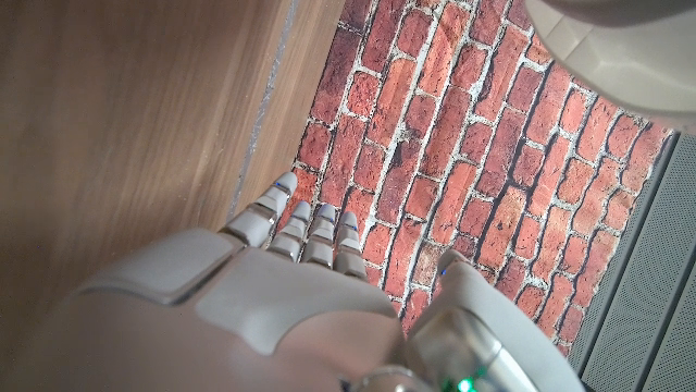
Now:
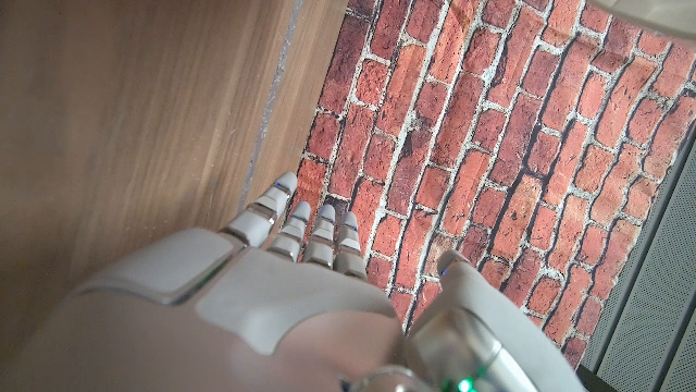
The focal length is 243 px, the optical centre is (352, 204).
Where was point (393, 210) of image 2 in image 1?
[382, 219]
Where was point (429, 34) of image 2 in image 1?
[418, 49]
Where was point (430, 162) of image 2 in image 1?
[419, 173]
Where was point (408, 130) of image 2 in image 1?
[398, 140]
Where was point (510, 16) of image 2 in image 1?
[496, 34]
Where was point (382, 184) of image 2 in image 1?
[372, 193]
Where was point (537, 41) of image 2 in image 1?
[522, 59]
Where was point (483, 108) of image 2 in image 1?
[470, 121]
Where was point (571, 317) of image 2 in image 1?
[554, 324]
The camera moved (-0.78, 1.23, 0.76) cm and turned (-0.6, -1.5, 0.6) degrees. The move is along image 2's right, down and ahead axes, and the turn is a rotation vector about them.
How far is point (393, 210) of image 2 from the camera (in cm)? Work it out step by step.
Match in image 1: (382, 219)
Lens distortion: small
With the camera's turn undone = (382, 219) rotated by (0.6, 1.5, -0.6) degrees = (389, 216)
Shift in y = 216 - 210 = 6 px, too small to triangulate
Estimated depth: about 55.3 cm
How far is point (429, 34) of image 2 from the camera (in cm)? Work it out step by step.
Match in image 1: (418, 49)
Lens distortion: small, but non-square pixels can throw off triangulation
Estimated depth: about 51.0 cm
